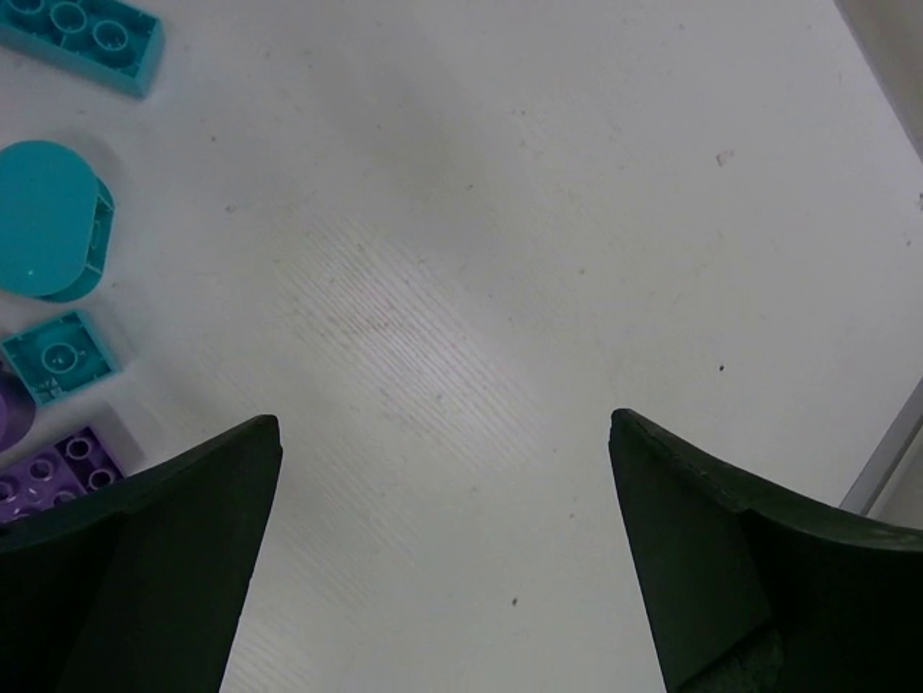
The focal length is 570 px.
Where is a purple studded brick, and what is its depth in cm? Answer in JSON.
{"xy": [18, 407], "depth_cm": 23.2}
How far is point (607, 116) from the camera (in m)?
0.363
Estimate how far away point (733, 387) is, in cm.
40.0
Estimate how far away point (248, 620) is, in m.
0.283
